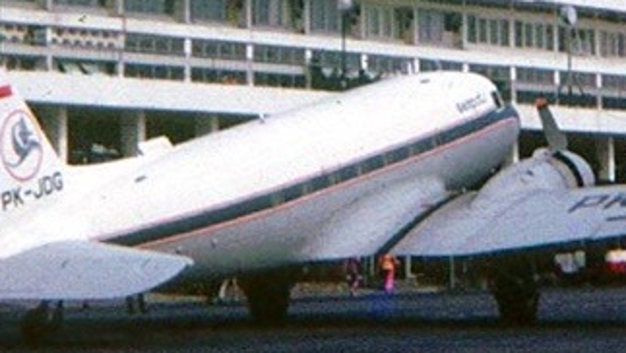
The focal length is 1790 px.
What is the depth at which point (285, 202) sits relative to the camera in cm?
3637

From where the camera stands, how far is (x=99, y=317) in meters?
51.3

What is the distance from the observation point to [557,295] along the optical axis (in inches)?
2415

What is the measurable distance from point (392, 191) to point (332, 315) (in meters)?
7.90

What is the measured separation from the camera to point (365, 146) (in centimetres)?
3936

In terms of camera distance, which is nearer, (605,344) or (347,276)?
(605,344)

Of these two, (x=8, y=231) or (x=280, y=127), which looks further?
(x=280, y=127)

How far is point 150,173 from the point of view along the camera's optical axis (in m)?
33.7

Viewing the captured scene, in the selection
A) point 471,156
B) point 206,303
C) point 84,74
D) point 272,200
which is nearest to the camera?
point 272,200

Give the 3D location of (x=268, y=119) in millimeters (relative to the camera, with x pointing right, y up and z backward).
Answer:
(-961, 1238, -38847)

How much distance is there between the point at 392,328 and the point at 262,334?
9.72ft

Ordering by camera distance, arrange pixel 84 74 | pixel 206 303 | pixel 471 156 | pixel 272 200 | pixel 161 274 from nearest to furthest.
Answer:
1. pixel 161 274
2. pixel 272 200
3. pixel 471 156
4. pixel 206 303
5. pixel 84 74

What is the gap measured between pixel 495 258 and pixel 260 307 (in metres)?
5.74

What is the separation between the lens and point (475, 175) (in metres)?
44.0

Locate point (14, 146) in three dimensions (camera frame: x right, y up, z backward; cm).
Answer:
(-517, 52, -3146)

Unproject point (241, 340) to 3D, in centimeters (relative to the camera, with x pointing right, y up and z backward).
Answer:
(-141, -323, -3541)

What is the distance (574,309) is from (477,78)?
7290mm

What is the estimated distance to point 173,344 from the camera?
1374 inches

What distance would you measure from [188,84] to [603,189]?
42.2 m

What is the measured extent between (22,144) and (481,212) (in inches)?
464

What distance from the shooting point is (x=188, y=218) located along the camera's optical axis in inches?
1322

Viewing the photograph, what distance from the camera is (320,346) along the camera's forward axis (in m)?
32.7

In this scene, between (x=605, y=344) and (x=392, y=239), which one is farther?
(x=392, y=239)
